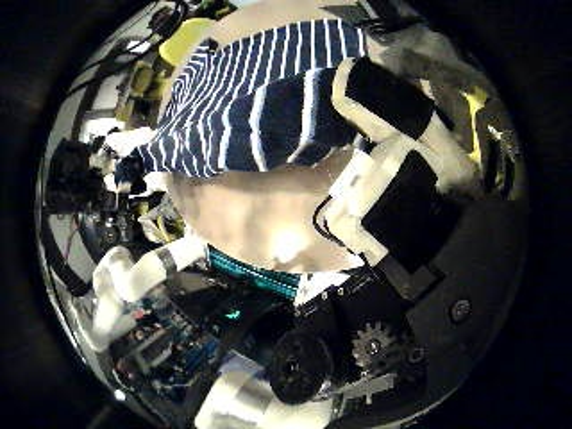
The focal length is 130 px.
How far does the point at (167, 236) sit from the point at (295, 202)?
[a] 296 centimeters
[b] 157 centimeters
b
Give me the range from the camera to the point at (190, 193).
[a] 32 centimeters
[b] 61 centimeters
a
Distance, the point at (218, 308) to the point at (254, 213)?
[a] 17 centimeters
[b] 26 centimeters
b
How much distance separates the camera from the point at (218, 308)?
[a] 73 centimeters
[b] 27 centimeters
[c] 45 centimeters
b
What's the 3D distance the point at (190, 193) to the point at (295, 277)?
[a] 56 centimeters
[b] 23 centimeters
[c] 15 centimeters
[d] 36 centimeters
d
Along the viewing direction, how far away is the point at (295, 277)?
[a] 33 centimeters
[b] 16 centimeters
a
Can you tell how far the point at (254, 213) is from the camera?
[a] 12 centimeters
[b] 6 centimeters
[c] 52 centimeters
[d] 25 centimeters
d
